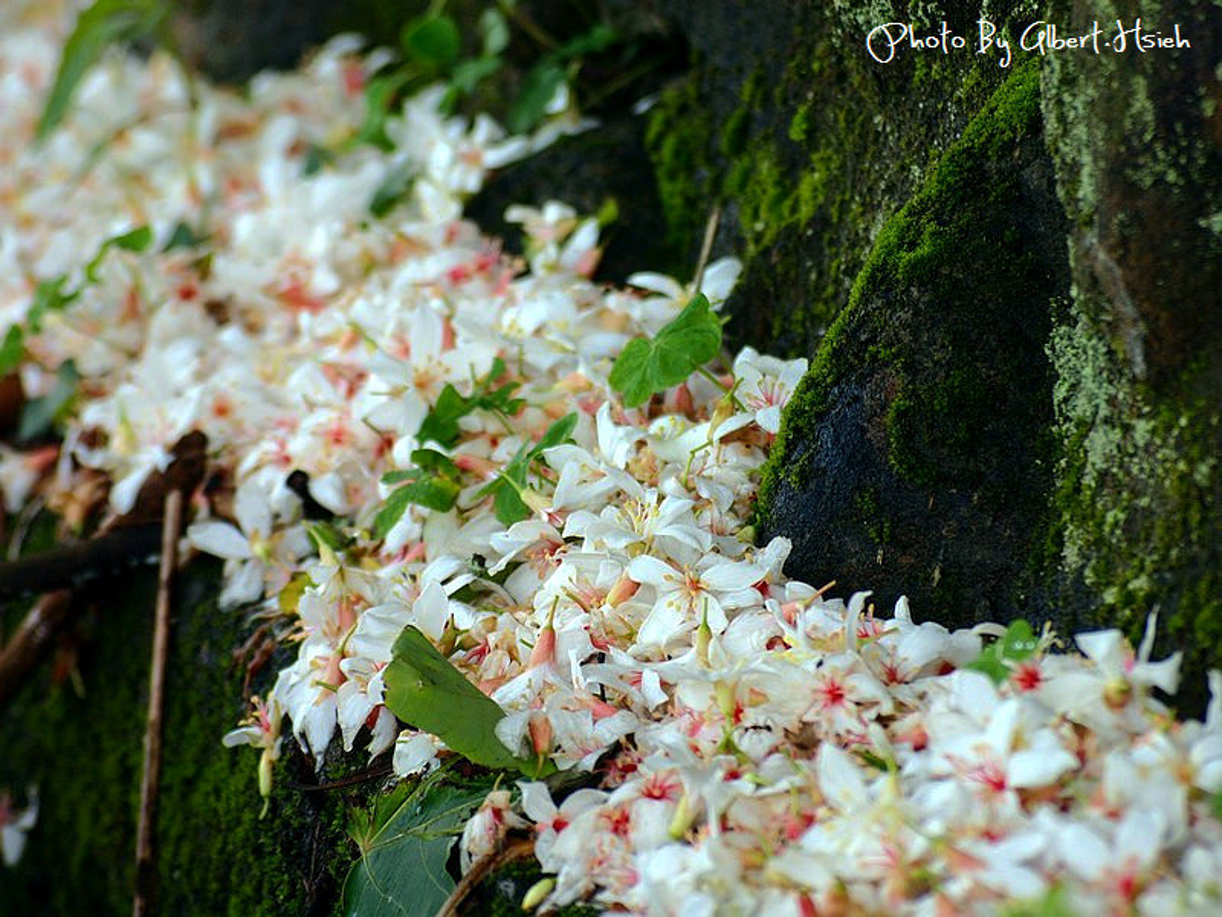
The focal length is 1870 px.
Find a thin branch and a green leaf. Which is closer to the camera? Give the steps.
Thin branch: at (706, 246), depth ≈ 69.6 cm
Green leaf: at (448, 705), depth ≈ 52.6 cm
Depths: 52.6 < 69.6
Answer: green leaf
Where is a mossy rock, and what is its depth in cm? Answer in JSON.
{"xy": [937, 387], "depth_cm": 53.7}
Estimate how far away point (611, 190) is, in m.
0.767
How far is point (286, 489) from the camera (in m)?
0.674
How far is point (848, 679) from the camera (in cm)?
50.2
